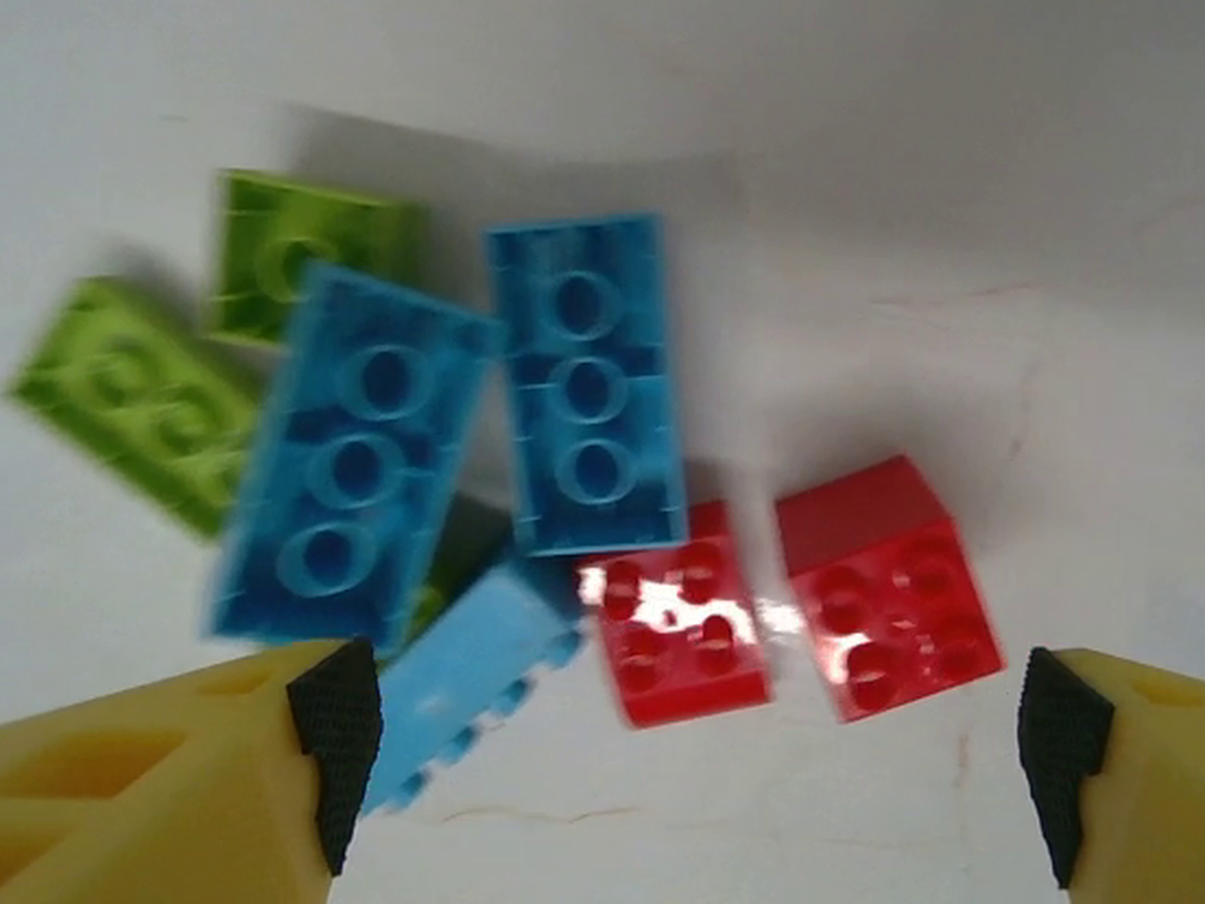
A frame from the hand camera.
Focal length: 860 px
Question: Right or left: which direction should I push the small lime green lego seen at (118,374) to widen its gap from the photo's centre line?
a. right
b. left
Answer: b

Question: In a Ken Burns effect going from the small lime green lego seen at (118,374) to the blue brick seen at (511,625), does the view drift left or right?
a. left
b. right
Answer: b

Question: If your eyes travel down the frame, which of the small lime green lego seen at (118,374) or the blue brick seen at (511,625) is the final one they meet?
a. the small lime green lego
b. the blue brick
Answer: b

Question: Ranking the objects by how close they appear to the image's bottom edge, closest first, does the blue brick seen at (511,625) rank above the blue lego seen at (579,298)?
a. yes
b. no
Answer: a

